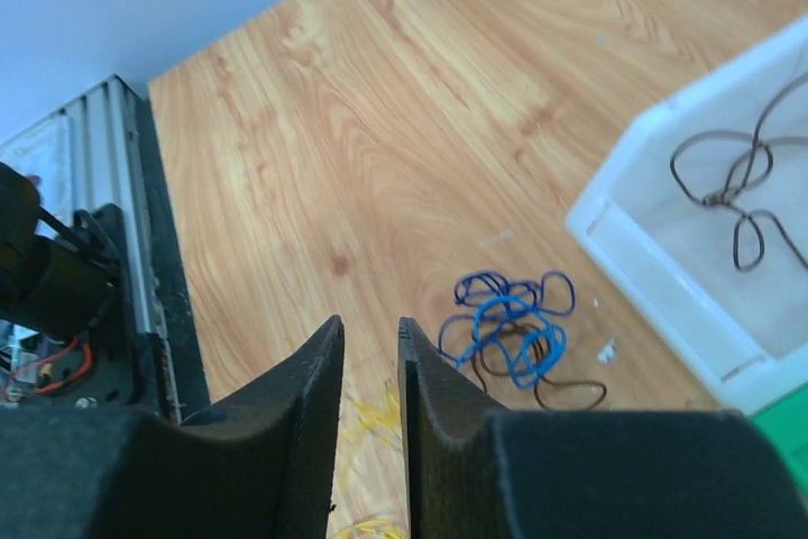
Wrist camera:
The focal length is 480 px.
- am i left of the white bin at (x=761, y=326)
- Yes
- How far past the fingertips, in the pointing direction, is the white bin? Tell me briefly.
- 4.6 cm or so.
